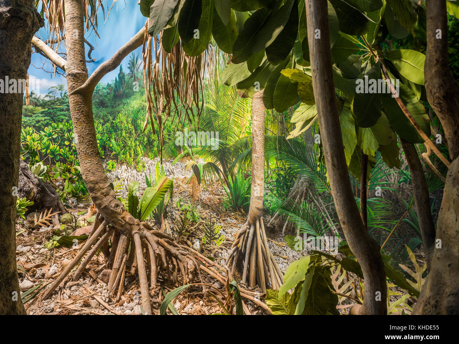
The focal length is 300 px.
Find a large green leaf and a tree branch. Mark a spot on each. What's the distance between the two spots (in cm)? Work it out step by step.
Large green leaf: pixel (203, 23), depth ~ 100.2 cm
Tree branch: pixel (111, 63), depth ~ 203.9 cm
Difference across the image ~ 63.5 cm
Depth difference = 203.9 - 100.2 = 103.7 cm
Total distance = sqrt(difference across the image**2 + depth difference**2) = sqrt(63.5**2 + 103.7**2) = 121.6 cm
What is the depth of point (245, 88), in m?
1.245
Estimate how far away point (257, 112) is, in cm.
252.6
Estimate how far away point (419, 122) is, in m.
1.049
